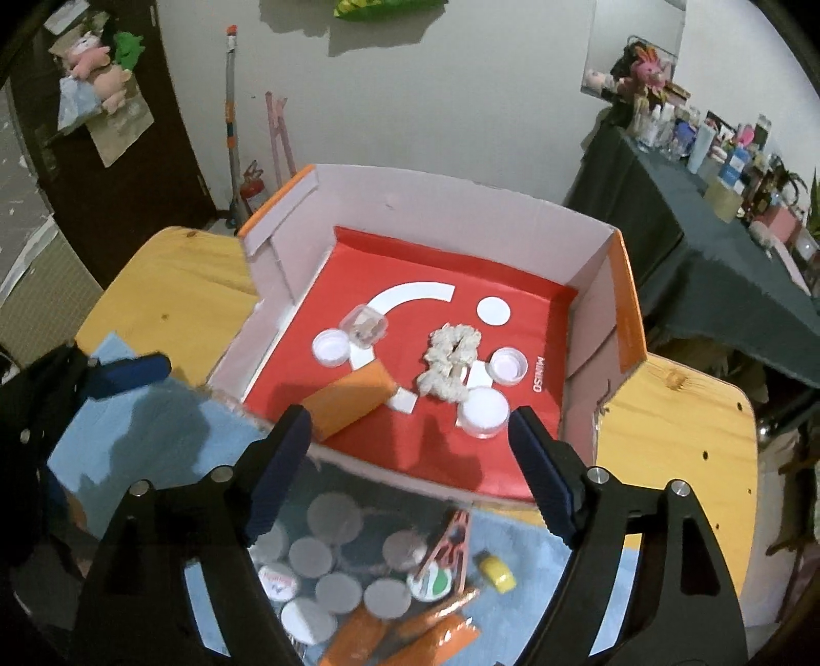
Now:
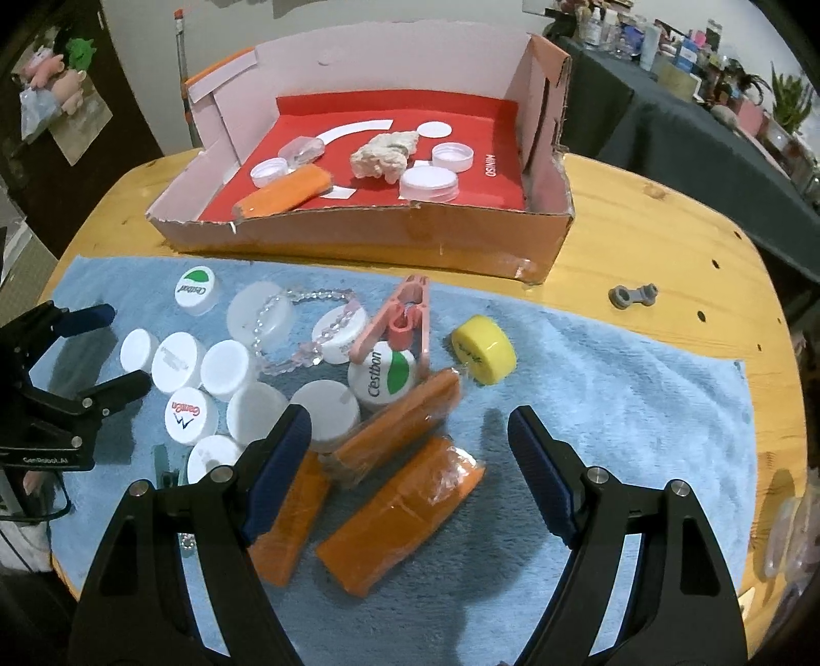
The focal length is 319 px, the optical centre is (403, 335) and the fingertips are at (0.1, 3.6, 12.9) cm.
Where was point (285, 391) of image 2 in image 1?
[361, 583]
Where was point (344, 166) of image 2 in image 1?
[405, 358]
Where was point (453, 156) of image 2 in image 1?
[509, 371]
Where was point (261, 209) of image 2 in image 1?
[330, 424]
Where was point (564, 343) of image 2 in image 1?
[552, 558]
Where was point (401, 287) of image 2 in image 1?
[450, 525]
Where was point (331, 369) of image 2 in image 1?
[396, 574]
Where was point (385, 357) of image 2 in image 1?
[433, 572]
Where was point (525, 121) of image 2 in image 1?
[579, 314]
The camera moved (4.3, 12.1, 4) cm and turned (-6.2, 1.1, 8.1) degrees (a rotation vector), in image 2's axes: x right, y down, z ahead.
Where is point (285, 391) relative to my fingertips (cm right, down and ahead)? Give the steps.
Same point in image 1: (361, 583)
Lens distortion: too large to triangulate
Depth by eye ≈ 14.6 cm
Right of the camera ≈ -5.8 cm
Down from the camera ≈ 2.7 cm
From the fingertips = (right, down, depth) − fingertips = (-5.8, 2.7, 14.6) − (0.1, 3.6, 12.9) = (-5.9, -0.9, 1.7) cm
Would the fingertips close on that exact spot? no
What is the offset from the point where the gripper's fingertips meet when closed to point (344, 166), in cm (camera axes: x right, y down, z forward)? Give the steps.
Same point in image 1: (405, 358)
Lens distortion: too large to triangulate
Depth by eye ≈ 22.6 cm
Right of the camera ≈ -4.7 cm
Down from the camera ≈ -13.5 cm
From the fingertips = (right, down, depth) − fingertips = (-4.7, -13.5, 22.6) − (0.1, 3.6, 12.9) = (-4.8, -17.1, 9.7) cm
Would the fingertips close on that exact spot? no
